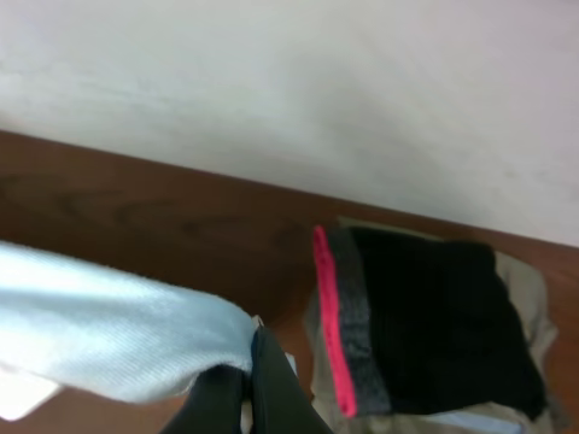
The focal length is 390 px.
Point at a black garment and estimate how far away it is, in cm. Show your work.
Position in the image: (450, 355)
Edge pixels: (340, 320), (520, 325)
Size in pixels = sqrt((520 - 340)^2 + (325 - 320)^2) = 180 px
Actual size ≈ 21.9 cm
Distance = focal length * actual size / size in pixels = 390 * 21.9 / 180 = 47.5 cm
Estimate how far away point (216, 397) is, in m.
0.062
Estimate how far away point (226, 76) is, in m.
0.468
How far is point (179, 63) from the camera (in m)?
0.467
